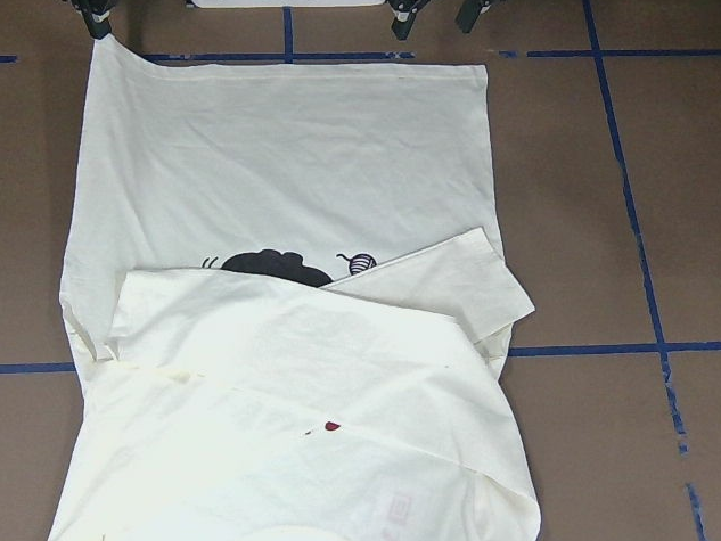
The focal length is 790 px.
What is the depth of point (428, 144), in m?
0.953
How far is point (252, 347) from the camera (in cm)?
83.0
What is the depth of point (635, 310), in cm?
87.7
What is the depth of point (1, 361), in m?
0.818
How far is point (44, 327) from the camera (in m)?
0.841
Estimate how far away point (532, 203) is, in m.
0.928
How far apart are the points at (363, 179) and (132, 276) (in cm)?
28.7
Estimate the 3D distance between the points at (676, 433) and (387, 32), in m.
0.592
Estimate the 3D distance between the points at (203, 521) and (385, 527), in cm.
17.6
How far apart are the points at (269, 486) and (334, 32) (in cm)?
57.5
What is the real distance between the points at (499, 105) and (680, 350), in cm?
36.0
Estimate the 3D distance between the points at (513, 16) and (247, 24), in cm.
35.2
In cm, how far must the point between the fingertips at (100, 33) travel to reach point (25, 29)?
16.4
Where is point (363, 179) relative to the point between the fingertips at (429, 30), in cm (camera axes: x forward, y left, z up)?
10.4, 6.7, -14.6
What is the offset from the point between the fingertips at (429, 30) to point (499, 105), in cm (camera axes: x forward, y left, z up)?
15.6, -10.3, -4.9
